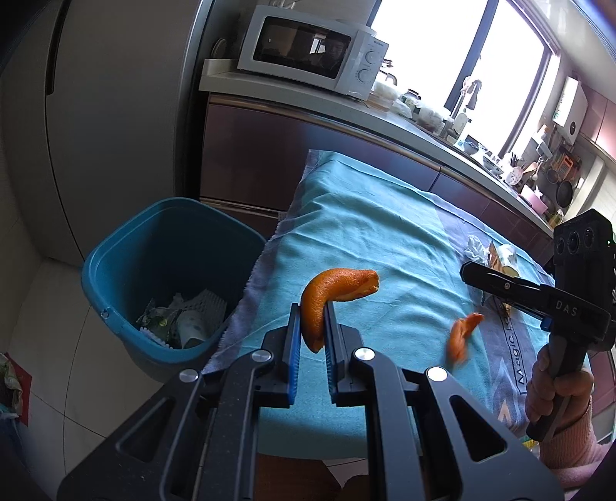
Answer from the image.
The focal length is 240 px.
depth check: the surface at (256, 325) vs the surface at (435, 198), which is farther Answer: I'd go with the surface at (435, 198).
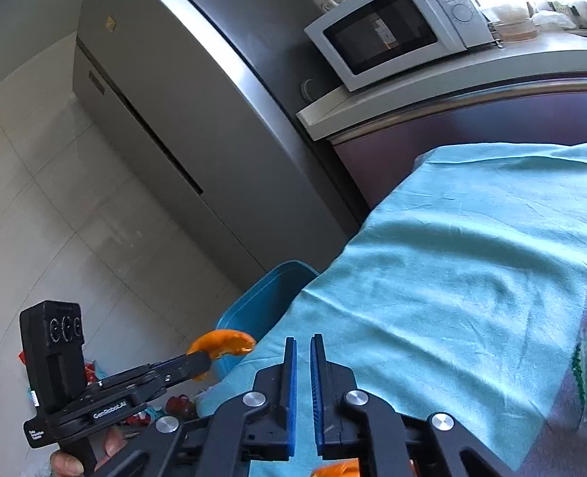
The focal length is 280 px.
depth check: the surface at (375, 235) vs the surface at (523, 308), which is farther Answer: I'd go with the surface at (375, 235).
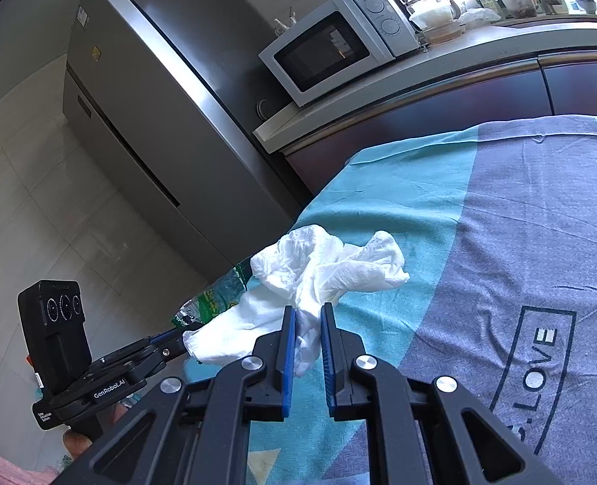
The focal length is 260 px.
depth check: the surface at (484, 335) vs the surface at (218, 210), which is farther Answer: I'd go with the surface at (218, 210).
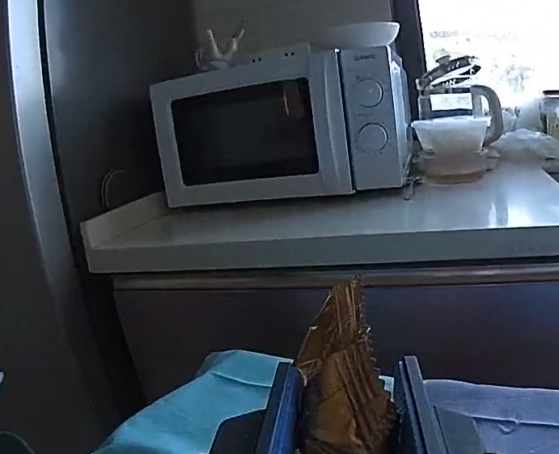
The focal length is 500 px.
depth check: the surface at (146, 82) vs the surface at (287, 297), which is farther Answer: I'd go with the surface at (146, 82).
